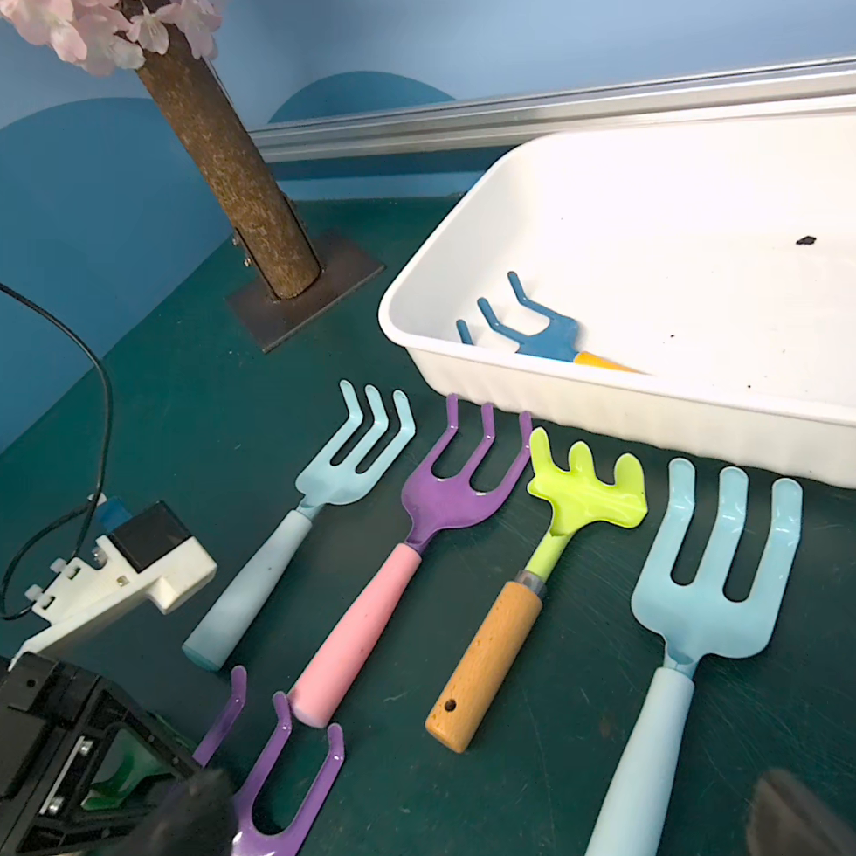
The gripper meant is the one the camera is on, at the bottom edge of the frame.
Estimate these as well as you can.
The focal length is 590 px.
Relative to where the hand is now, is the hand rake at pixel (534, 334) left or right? right
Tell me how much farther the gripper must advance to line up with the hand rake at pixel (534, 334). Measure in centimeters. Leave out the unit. 40.9
